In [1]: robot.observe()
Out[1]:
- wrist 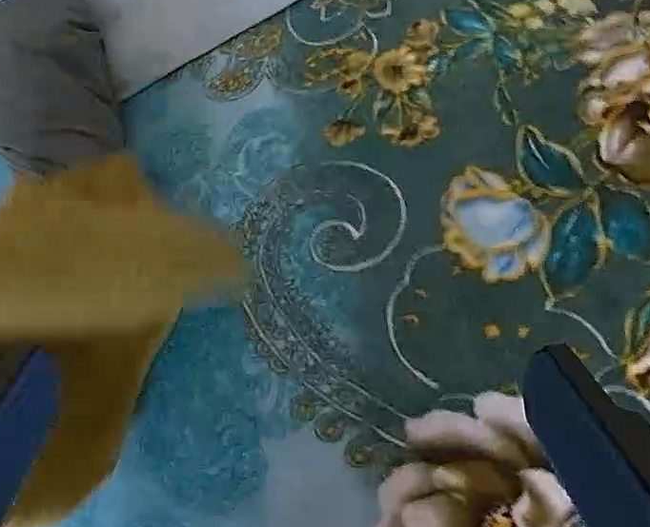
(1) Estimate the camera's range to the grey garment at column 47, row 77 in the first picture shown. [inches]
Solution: ~17.9 inches.
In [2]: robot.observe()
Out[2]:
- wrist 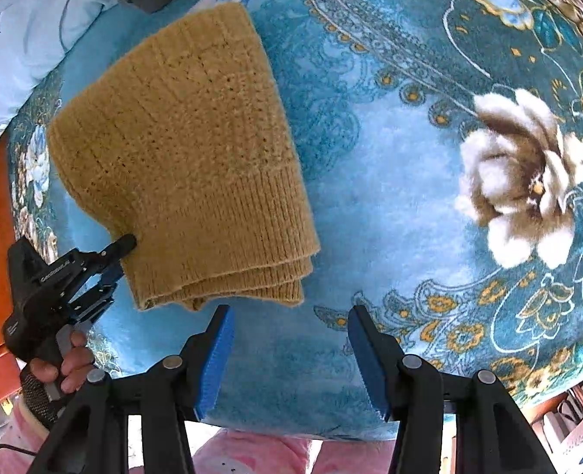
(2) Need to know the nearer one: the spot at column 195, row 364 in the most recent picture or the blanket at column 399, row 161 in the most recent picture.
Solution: The spot at column 195, row 364 in the most recent picture.
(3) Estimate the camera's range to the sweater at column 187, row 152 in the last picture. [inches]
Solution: ~7.5 inches.
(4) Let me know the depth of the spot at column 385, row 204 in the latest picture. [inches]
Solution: ~7.8 inches.
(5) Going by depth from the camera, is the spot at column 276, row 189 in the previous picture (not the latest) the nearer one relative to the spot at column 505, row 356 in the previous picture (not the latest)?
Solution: No.
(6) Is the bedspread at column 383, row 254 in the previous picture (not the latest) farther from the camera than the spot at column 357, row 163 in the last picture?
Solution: Yes.
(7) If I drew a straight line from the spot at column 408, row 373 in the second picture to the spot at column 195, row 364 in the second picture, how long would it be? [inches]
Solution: ~2.6 inches.
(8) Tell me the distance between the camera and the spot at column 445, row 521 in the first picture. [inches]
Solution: ~13.8 inches.
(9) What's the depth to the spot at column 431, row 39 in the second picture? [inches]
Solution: ~6.0 inches.
